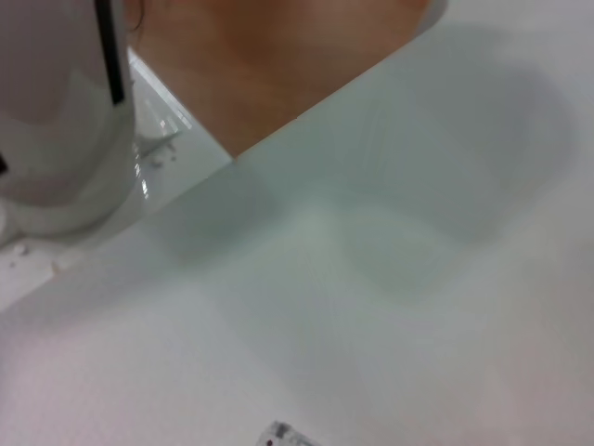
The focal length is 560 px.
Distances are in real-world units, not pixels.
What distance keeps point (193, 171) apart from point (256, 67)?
0.486 metres

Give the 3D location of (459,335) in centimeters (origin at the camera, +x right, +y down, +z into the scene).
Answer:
(7.4, 5.3, 26.8)

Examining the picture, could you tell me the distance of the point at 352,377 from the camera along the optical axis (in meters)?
0.250

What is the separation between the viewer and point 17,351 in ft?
0.724

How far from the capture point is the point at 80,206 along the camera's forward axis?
0.781 m

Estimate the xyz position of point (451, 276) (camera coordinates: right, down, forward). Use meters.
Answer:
(0.073, 0.026, 0.276)

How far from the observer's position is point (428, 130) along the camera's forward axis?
30.0 centimetres

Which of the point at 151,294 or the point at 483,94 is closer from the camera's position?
the point at 151,294

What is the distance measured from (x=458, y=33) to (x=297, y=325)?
0.197 m

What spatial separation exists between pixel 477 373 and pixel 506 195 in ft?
0.311

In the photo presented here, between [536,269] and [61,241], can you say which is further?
[61,241]

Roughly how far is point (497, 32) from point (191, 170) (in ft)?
2.111

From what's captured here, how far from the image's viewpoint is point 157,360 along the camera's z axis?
23.3cm

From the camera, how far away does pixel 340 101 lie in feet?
0.960

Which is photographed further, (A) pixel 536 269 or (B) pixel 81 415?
(A) pixel 536 269

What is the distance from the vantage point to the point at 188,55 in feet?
4.157

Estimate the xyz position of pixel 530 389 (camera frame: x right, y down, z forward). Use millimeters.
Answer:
(107, 78, 268)

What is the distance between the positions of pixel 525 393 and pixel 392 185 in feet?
0.384

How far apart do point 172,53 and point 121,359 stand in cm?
113.9

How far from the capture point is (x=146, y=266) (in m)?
0.243

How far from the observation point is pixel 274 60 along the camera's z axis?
1318mm

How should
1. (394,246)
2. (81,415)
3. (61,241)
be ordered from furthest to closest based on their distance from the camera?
(61,241)
(394,246)
(81,415)

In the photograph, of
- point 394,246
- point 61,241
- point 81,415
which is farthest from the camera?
point 61,241
